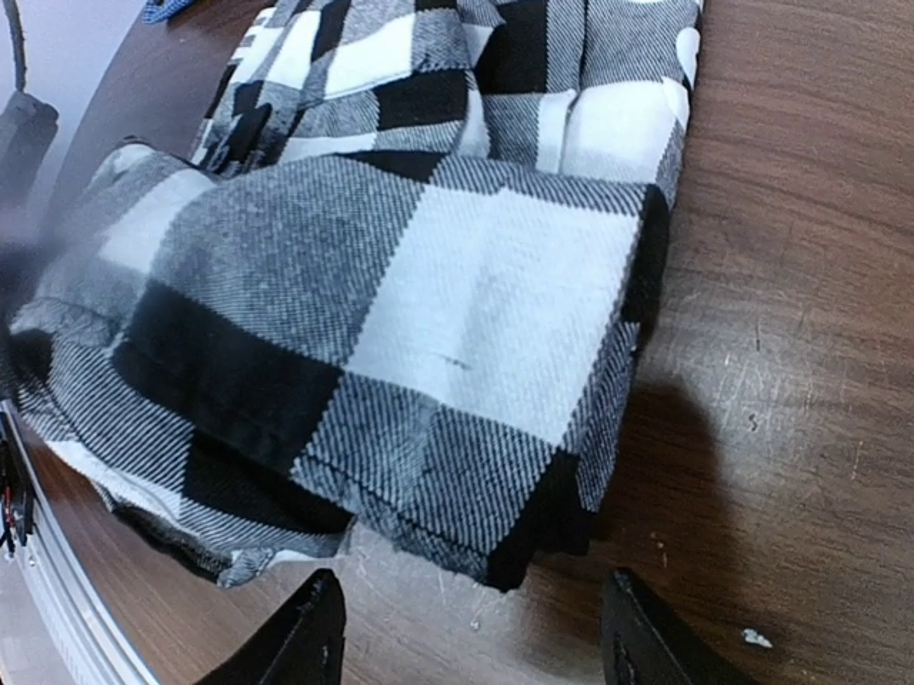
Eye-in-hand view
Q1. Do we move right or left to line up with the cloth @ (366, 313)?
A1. Left, that's it.

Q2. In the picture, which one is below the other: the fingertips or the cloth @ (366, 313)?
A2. In the picture, the fingertips are below the cloth @ (366, 313).

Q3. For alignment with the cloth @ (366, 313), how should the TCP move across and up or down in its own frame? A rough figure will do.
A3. You'd move 0.02 m left and 0.06 m up.

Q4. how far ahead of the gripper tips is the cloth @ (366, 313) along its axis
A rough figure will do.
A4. Looks like 0.01 m.

